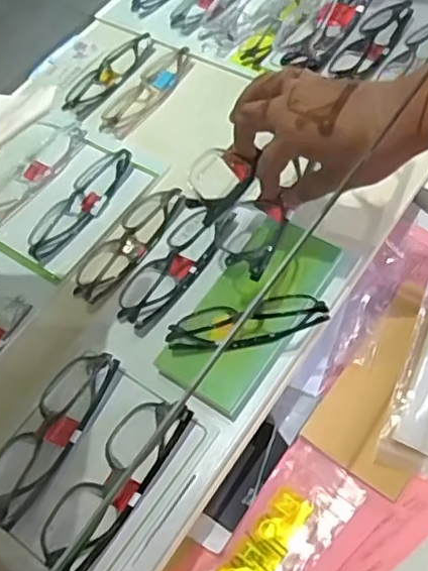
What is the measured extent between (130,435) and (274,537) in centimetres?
15.0

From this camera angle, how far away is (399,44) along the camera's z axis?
2.164 feet

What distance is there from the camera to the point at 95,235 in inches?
24.76

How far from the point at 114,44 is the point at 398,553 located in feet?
2.204

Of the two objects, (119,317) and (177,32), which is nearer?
(119,317)

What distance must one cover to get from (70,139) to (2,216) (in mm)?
116

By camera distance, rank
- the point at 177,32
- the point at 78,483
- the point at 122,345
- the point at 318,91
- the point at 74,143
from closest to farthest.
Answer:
1. the point at 318,91
2. the point at 78,483
3. the point at 122,345
4. the point at 74,143
5. the point at 177,32

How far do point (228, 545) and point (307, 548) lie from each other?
66 mm

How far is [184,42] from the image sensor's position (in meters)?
0.763

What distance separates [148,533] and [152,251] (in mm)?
253

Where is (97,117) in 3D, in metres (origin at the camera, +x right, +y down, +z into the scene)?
(-0.132, -0.193, 0.711)

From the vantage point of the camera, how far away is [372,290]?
0.591 metres

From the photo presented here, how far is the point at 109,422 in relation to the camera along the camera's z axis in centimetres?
51.2

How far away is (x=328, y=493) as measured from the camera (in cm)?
51.5

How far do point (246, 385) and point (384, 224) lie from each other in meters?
0.219

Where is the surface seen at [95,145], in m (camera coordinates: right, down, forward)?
(-0.132, -0.157, 0.698)

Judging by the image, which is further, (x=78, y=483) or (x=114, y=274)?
(x=114, y=274)

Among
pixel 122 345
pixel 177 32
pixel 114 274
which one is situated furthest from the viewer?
pixel 177 32

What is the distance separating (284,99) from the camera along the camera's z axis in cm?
45.5

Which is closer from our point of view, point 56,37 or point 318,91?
point 318,91

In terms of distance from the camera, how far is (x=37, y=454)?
512mm

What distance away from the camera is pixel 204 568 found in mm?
508

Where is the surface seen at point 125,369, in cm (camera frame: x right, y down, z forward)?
(-7.6, 7.4, 54.0)
